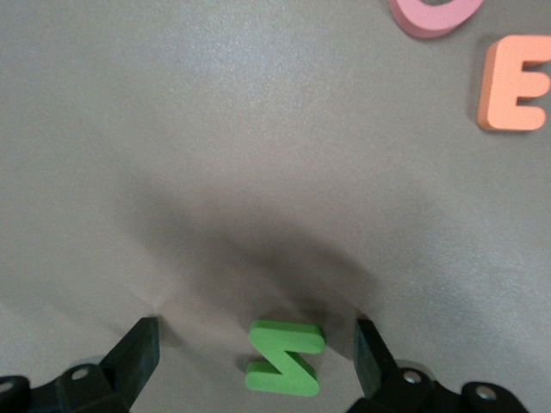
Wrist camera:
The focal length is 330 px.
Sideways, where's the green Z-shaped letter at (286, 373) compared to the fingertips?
Right 0.5 inches
